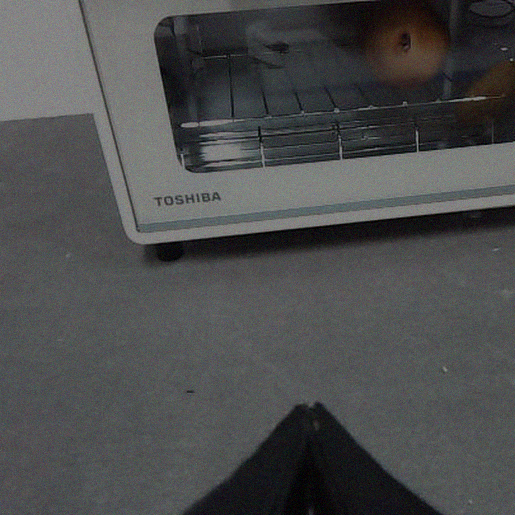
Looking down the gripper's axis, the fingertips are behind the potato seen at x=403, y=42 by 26.9 centimetres.
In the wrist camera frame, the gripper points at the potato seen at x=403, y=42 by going up.
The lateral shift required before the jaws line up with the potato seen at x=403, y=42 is 5.5 centimetres to the right.
